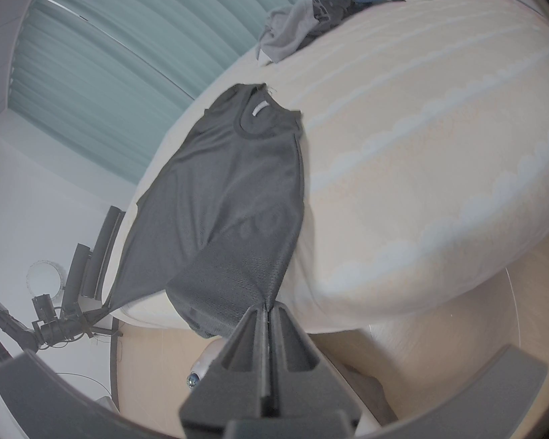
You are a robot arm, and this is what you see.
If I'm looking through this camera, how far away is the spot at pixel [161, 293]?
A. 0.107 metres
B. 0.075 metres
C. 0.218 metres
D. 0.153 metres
C.
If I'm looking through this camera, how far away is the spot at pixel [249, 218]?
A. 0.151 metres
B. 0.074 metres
A.
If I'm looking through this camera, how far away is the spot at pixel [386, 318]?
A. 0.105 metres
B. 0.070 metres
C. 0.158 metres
A.
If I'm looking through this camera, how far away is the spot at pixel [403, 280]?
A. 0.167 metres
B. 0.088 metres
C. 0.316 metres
B.
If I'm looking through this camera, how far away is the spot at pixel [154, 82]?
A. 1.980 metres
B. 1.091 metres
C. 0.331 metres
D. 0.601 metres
B.
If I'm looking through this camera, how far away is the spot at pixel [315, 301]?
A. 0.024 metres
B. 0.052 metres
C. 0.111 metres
C.
